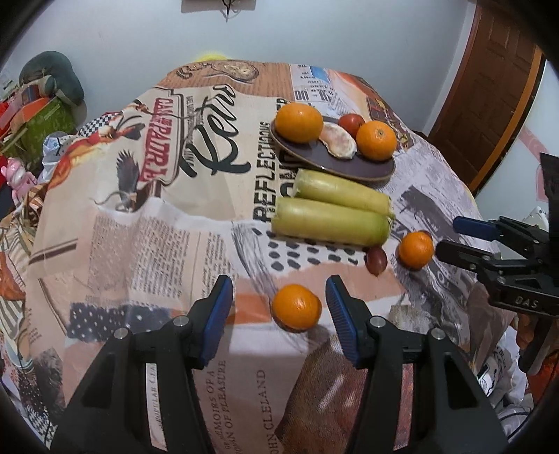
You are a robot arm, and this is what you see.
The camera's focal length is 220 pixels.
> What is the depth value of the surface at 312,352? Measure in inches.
around 5.1 inches
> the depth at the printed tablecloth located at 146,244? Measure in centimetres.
around 14.9 centimetres
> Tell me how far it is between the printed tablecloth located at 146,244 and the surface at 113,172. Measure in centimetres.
around 13.1 centimetres
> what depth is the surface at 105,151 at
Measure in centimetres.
around 19.7 centimetres
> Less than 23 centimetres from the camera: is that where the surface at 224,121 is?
no
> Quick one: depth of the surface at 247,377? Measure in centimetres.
around 11.4 centimetres
